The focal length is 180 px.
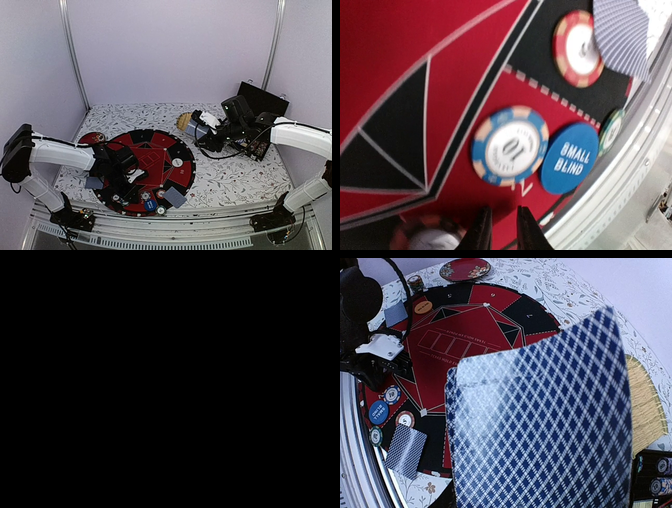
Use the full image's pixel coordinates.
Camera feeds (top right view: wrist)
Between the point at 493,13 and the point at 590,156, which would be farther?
the point at 590,156

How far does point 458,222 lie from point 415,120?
0.204ft

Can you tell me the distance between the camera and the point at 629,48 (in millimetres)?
94

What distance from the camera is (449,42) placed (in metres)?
0.06

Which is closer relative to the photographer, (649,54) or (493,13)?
(493,13)

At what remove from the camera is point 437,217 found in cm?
8.0

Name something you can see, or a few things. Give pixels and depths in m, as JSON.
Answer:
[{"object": "green chip", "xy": [611, 130], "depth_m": 0.116}, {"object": "blue SMALL BLIND button", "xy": [570, 157], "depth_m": 0.101}, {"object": "card", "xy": [621, 35], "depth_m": 0.088}, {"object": "red chip", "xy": [578, 48], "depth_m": 0.081}]

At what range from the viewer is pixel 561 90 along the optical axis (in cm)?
8.8

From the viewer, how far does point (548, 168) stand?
0.315ft

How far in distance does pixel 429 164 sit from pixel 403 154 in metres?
0.01

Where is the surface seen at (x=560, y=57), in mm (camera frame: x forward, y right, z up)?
(79, 26, 32)

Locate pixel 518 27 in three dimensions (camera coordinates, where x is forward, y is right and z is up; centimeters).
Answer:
(6.9, 0.5, 4.1)

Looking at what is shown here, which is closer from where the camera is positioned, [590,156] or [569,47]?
[569,47]

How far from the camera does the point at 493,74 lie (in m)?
0.07

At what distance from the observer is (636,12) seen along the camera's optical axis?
9.4 cm

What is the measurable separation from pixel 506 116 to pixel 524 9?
0.158 feet

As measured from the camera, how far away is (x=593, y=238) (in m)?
0.19

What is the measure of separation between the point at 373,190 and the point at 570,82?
0.11 meters
